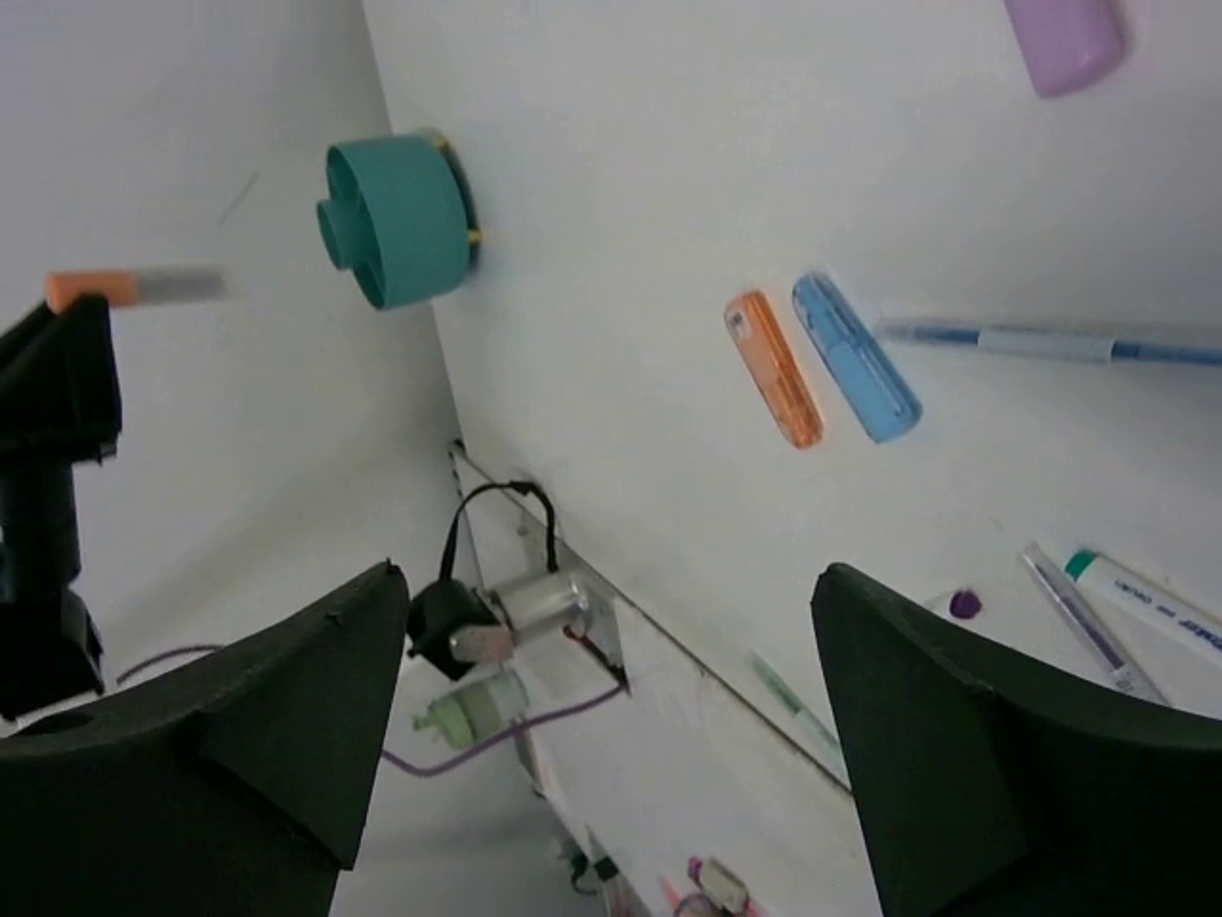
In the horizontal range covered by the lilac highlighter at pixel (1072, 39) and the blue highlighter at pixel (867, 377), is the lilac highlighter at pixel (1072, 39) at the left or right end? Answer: Right.
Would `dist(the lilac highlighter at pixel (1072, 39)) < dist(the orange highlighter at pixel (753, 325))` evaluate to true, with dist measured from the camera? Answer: Yes.
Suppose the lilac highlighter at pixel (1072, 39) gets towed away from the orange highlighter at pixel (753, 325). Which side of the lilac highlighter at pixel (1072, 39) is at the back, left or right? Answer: Left.
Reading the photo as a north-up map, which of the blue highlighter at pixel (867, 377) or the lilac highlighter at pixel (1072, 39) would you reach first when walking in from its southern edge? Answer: The blue highlighter.
